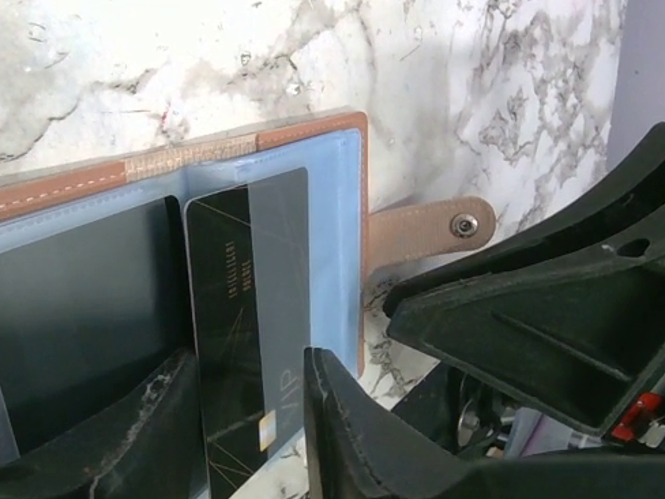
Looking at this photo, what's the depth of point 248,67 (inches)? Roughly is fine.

Close to 6 inches.

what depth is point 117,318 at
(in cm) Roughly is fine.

I'd estimate 12 centimetres.

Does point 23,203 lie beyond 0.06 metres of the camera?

Yes.

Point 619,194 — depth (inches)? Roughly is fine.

Point 619,194 sits about 9 inches away.

